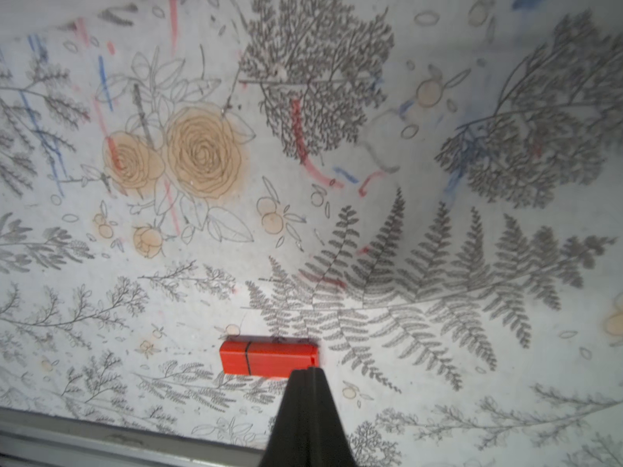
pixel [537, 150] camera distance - 9.9 centimeters
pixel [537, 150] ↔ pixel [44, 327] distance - 29.3 centimeters
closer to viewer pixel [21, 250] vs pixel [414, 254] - pixel [414, 254]
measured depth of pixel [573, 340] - 11.8 centimeters
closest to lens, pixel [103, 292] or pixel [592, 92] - pixel [592, 92]
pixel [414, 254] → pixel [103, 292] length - 18.0 centimeters
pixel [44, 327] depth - 17.6 centimeters
